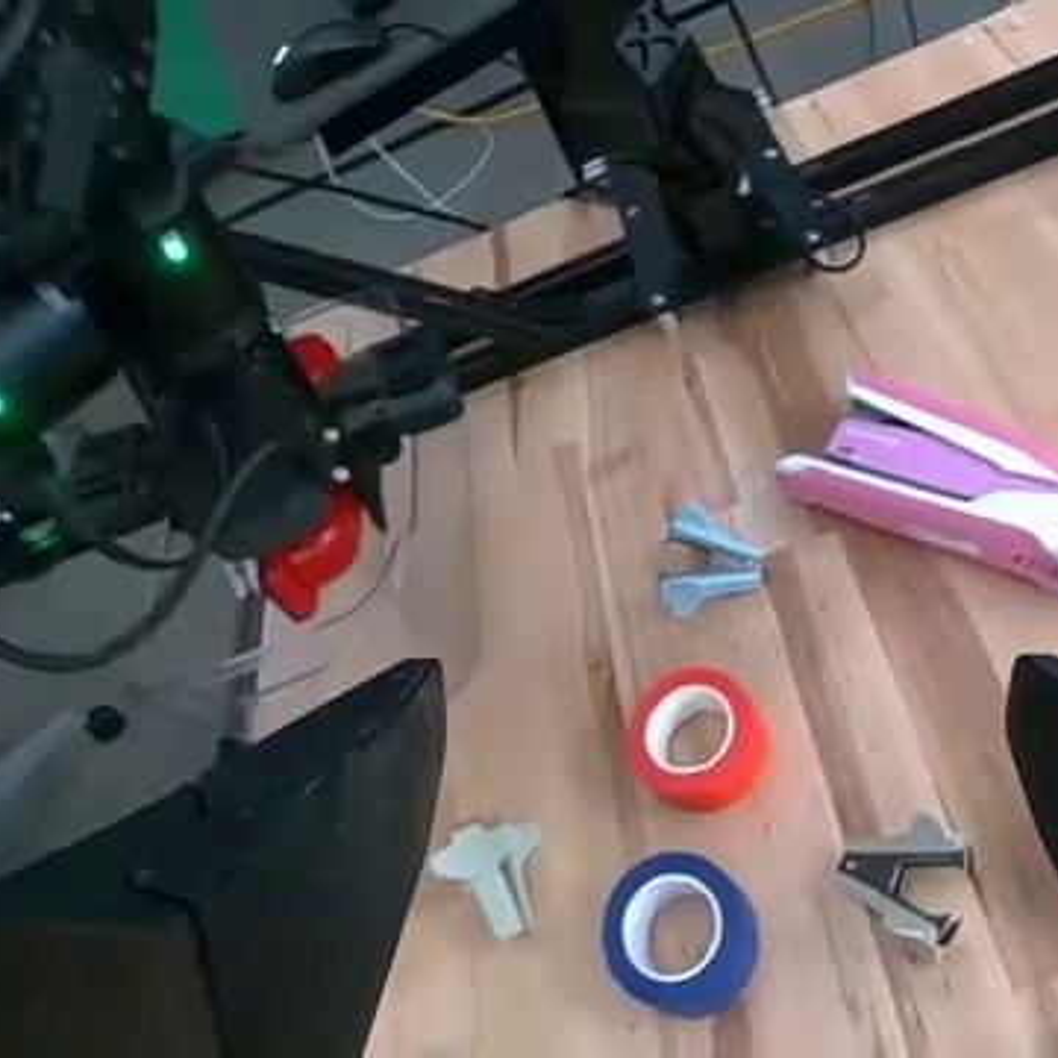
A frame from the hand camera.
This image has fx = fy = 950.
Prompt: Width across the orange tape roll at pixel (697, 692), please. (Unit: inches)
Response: Something like 2.6in.

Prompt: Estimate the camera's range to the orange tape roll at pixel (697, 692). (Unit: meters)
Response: The camera is 0.451m from the orange tape roll at pixel (697, 692).

